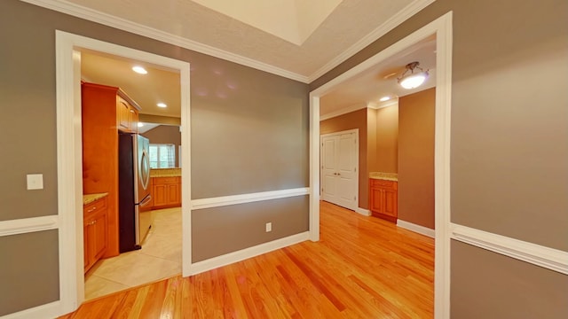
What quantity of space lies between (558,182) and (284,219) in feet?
7.90

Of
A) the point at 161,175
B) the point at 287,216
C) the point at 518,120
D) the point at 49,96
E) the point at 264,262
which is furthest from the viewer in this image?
the point at 161,175

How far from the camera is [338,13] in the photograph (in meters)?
1.57

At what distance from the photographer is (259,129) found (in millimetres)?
2473

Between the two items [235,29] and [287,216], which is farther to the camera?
[287,216]

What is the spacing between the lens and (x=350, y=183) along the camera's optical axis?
4.65 m

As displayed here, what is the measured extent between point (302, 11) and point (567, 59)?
1.88 metres

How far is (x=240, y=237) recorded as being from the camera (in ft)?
7.73

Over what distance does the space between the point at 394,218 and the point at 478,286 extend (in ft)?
9.20

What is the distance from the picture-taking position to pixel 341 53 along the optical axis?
217 centimetres

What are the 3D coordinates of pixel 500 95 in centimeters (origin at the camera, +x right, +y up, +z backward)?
(130, 39, -107)

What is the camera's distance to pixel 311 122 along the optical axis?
2.85 meters

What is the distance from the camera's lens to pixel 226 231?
227cm

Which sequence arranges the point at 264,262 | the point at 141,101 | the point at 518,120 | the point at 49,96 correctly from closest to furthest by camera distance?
the point at 518,120 < the point at 49,96 < the point at 264,262 < the point at 141,101

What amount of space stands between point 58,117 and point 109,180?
3.72 feet

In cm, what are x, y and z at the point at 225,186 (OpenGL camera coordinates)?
(-74, -34, -225)

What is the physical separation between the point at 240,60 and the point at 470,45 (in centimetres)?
217

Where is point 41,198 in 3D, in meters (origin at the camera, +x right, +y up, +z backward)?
(-2.00, -0.33, -1.46)

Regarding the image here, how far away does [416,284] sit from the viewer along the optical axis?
190 centimetres

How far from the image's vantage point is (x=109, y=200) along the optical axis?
7.77 ft

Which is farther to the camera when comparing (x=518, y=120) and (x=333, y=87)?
(x=333, y=87)

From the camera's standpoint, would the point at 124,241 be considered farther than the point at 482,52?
Yes

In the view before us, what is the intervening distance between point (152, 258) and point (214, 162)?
1606 mm
